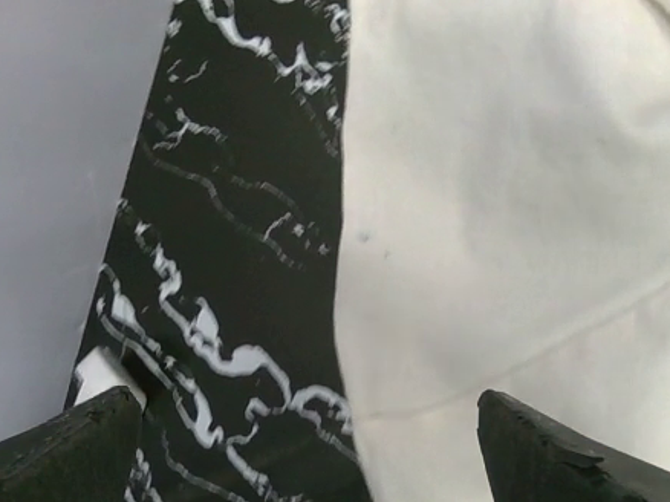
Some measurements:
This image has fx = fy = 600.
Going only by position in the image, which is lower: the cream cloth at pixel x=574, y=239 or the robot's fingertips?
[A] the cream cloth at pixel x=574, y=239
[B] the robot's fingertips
B
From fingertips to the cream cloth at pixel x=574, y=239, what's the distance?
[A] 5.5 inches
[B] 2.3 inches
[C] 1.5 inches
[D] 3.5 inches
D
